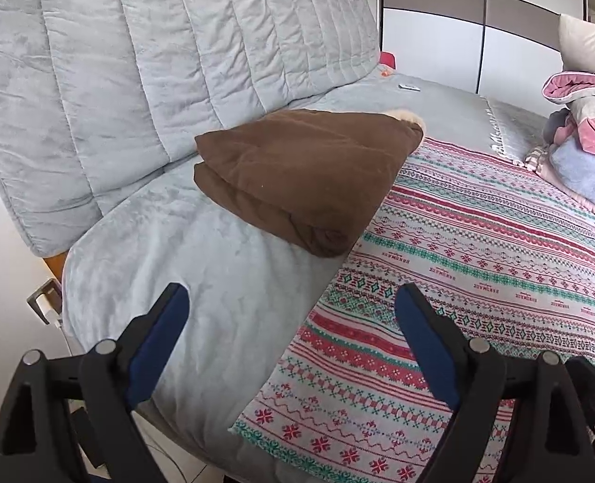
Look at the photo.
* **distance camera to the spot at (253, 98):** 56.9 cm.
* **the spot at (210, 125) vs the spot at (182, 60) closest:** The spot at (182, 60).
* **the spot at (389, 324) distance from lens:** 29.8 cm.
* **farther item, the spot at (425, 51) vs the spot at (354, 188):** The spot at (425, 51).
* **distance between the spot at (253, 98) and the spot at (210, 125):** 14.7 cm.
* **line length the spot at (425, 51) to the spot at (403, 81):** 80.8 cm.
